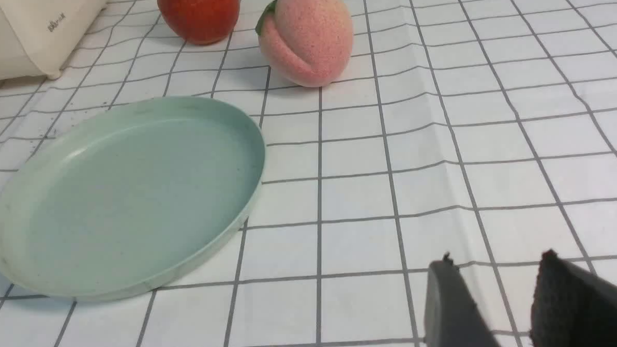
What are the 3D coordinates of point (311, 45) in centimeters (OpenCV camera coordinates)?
(0.2, -9.7, 35.8)

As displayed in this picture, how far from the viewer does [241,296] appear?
0.845 feet

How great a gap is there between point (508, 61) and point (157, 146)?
28.7cm

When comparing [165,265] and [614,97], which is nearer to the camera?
[165,265]

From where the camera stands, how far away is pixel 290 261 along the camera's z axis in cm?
27.0

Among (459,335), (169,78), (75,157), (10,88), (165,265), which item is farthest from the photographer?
(10,88)

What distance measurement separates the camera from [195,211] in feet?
1.011

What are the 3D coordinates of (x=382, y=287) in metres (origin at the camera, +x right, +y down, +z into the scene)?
(0.039, 0.061, 0.248)

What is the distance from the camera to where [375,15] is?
0.478m

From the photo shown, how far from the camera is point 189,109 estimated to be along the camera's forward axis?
381 millimetres

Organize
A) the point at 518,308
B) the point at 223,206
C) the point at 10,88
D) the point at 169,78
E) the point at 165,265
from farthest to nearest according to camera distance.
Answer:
the point at 10,88 → the point at 169,78 → the point at 223,206 → the point at 165,265 → the point at 518,308

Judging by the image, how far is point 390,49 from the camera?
0.426m

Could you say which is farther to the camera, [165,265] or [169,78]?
[169,78]

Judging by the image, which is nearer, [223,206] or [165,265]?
[165,265]

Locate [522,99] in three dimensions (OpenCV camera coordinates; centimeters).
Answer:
(15.6, -5.4, 34.4)

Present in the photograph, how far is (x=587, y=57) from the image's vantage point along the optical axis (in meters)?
0.368

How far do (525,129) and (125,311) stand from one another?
27.7 cm

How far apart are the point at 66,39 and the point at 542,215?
0.455 meters

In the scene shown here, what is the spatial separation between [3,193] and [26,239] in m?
0.040

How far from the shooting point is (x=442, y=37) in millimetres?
427

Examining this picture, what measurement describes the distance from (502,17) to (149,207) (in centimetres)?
35.1

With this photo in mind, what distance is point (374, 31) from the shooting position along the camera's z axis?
454mm

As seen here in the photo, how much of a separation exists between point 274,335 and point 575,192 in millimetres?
190
